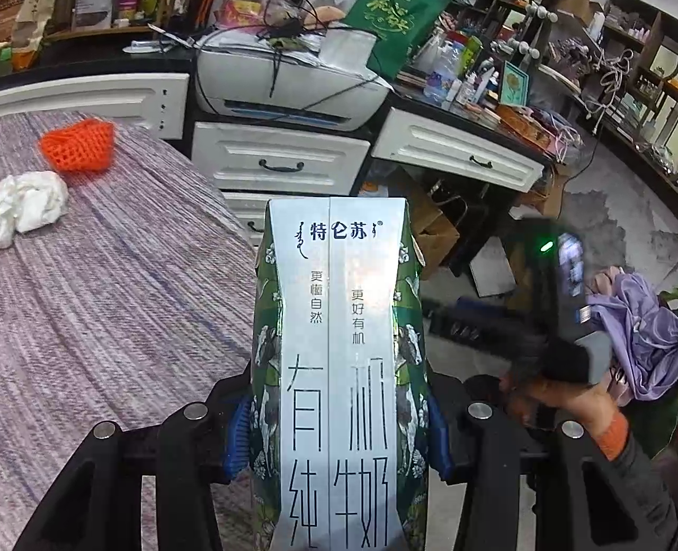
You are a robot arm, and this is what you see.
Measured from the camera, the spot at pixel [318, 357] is 7.9 centimetres away.
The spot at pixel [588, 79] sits 108.7 centimetres from the camera.
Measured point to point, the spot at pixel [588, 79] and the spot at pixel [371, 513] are 197.6 centimetres apart.
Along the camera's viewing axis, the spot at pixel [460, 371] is 115.2 centimetres out.
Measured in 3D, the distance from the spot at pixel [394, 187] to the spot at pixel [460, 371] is 76.7 centimetres.
